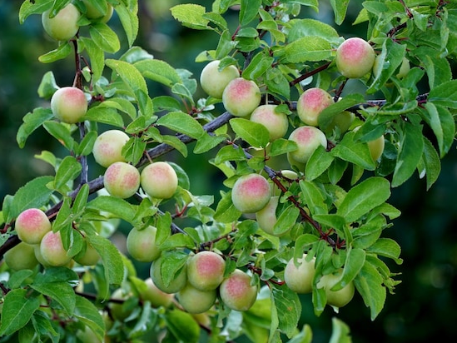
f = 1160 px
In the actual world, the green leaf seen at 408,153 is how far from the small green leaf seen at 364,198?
1.8 inches
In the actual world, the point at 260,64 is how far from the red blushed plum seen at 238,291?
7.0 inches
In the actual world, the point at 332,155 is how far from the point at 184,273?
6.5 inches
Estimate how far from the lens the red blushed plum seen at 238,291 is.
35.1 inches
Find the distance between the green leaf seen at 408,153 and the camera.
31.3 inches
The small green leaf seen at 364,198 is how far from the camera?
31.9 inches
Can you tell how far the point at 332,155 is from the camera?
32.3 inches
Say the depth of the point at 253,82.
34.2 inches
